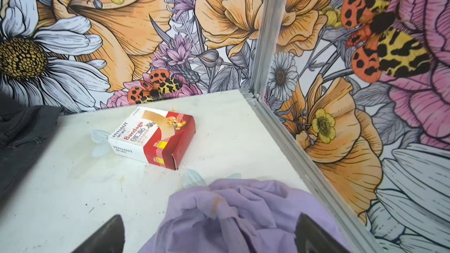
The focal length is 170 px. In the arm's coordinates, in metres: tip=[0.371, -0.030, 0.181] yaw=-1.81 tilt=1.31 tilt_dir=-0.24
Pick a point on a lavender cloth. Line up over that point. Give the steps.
Lavender cloth: at (227, 227)
Where the gripper would land: below the picture
Gap right in the picture ≈ 0.018 m
Gap up in the picture ≈ 0.028 m
Picture right, in the arm's axes = (cos(yaw), sin(yaw)) = (cos(-1.81), sin(-1.81)) = (-0.237, -0.972)
Picture up, in the arm's axes = (-sin(yaw), cos(yaw)) = (0.972, -0.237)
Move = gap right × picture right + gap up × picture up = 0.018 × (-0.237, -0.972) + 0.028 × (0.972, -0.237) = (0.023, -0.024) m
Goal = tip + move = (0.371, -0.030) + (0.023, -0.024) = (0.394, -0.054) m
Distance to move = √(0.023² + (-0.024)²) = 0.033 m
Lined up before the move (within 0.02 m)? 0.033 ≥ 0.02, so no
